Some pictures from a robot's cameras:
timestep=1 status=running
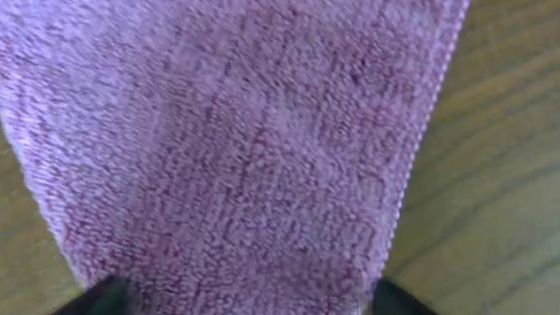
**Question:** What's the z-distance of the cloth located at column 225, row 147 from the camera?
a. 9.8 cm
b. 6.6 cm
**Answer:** a

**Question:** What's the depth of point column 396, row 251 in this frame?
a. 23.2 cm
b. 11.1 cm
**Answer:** b

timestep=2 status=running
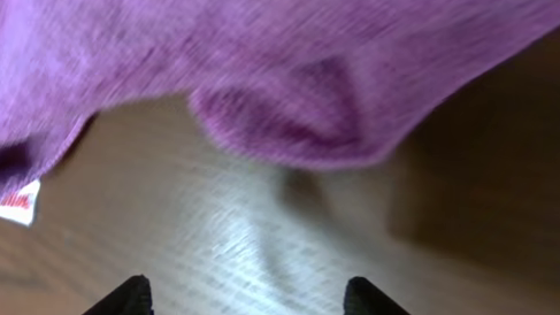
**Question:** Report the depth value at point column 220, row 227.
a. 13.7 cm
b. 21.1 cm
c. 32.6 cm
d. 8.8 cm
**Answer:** a

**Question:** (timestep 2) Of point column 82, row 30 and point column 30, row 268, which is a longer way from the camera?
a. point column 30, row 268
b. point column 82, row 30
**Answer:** a

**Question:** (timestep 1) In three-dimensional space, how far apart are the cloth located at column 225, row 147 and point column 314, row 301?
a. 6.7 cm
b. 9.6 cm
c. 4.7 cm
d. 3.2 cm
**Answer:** c

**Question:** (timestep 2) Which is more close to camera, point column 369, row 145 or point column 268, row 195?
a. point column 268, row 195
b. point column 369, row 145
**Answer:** b

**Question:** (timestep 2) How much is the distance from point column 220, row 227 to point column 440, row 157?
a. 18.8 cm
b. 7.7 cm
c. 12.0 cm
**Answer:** b

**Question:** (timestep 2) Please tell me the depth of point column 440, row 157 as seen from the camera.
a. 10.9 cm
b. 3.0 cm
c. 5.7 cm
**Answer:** a

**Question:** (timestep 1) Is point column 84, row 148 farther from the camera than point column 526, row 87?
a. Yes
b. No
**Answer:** b

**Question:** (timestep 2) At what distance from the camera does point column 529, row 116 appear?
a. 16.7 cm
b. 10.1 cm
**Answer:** b

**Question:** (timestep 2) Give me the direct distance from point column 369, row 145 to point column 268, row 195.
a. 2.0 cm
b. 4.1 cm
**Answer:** b

